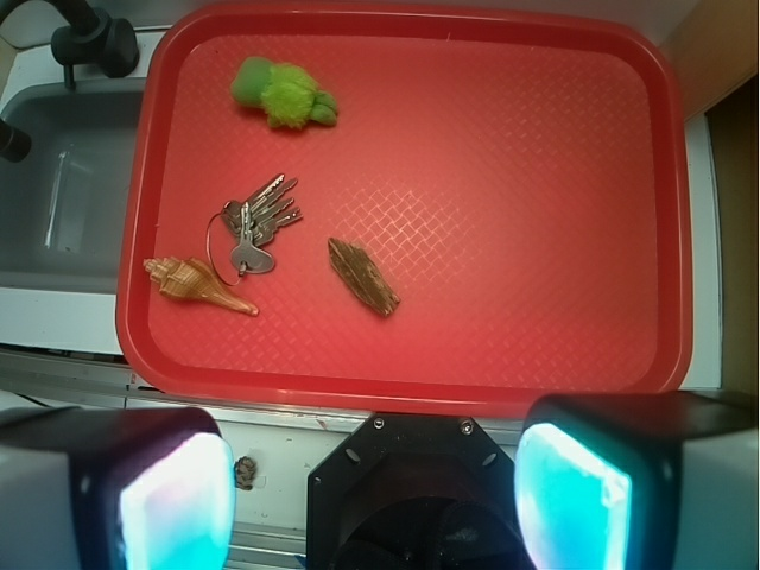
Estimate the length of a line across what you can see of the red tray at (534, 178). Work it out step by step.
Real span ≈ 42.0 cm
Edges: (131, 195), (689, 222)
Span in the image = √((689 - 131)² + (222 - 195)²) = 559 px
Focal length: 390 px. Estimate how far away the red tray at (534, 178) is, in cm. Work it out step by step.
Distance from the camera = focal length · real span / span in the image = 390 · 42.0 / 559 = 29.3 cm
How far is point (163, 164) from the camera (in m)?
0.306
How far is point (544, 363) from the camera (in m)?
0.280
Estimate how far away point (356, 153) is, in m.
0.300
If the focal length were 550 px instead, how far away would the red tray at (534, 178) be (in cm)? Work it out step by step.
Distance from the camera = focal length · real span / span in the image = 550 · 42.0 / 559 = 41.3 cm
